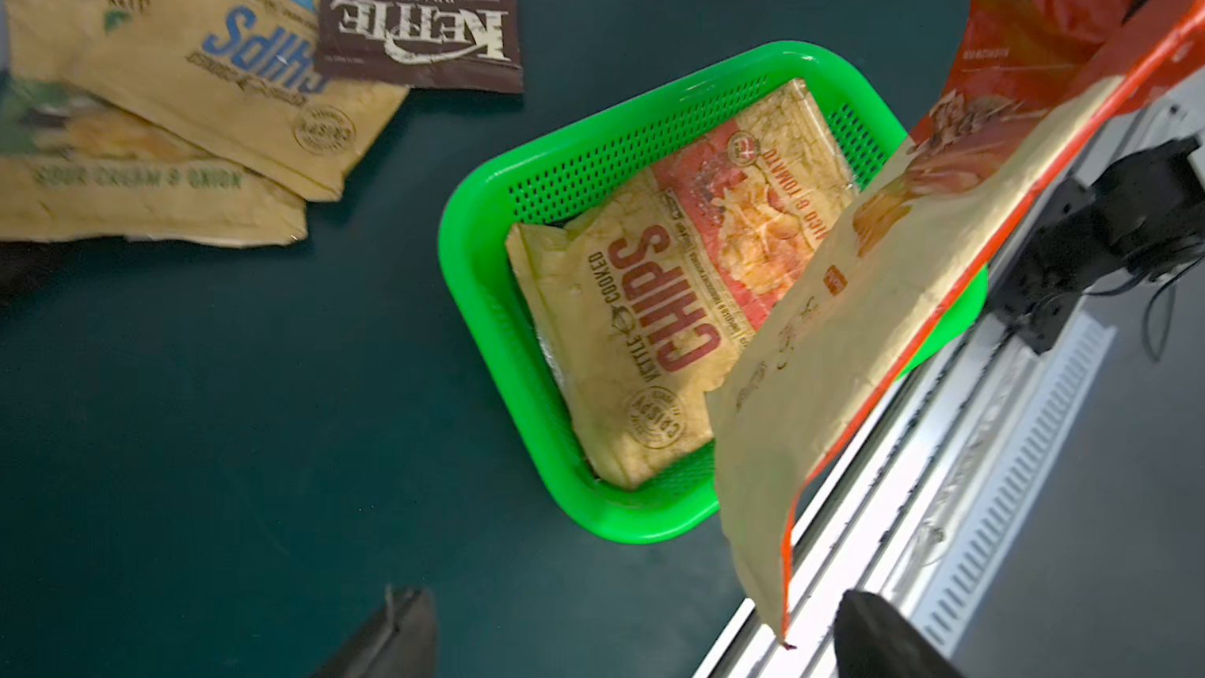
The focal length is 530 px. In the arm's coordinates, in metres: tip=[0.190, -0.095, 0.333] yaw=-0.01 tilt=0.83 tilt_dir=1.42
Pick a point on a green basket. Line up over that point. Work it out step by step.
Green basket: pixel (552, 178)
Spot straight below the gripper: (572, 552)
Error right in the picture ≈ -0.028 m
Error up in the picture ≈ 0.244 m
Picture right, in the arm's axes = (cos(yaw), sin(yaw)) = (cos(-0.01), sin(-0.01)) = (1.000, -0.010)
Picture up, in the arm's axes = (-sin(yaw), cos(yaw)) = (0.010, 1.000)
Move = error right * picture right + error up * picture up = -0.028 * (1.000, -0.010) + 0.244 * (0.010, 1.000) = (-0.026, 0.244) m
New position = tip + move = (0.190, -0.095) + (-0.026, 0.244) = (0.164, 0.149) m
Length of the move = sqrt((-0.026)^2 + 0.244^2) = 0.245 m
Already lined up (within 0.02 m)? 0.245 >= 0.02, so no
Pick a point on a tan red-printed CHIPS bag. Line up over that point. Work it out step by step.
Tan red-printed CHIPS bag: pixel (653, 287)
Spot straight below the gripper: (572, 552)
Error right in the picture ≈ 0.051 m
Error up in the picture ≈ 0.179 m
Picture right, in the arm's axes = (cos(yaw), sin(yaw)) = (cos(-0.01), sin(-0.01)) = (1.000, -0.010)
Picture up, in the arm's axes = (-sin(yaw), cos(yaw)) = (0.010, 1.000)
Move = error right * picture right + error up * picture up = 0.051 * (1.000, -0.010) + 0.179 * (0.010, 1.000) = (0.053, 0.178) m
New position = tip + move = (0.190, -0.095) + (0.053, 0.178) = (0.243, 0.083) m
Length of the move = sqrt(0.053^2 + 0.178^2) = 0.186 m
Already lined up (within 0.02 m)? 0.186 >= 0.02, so no
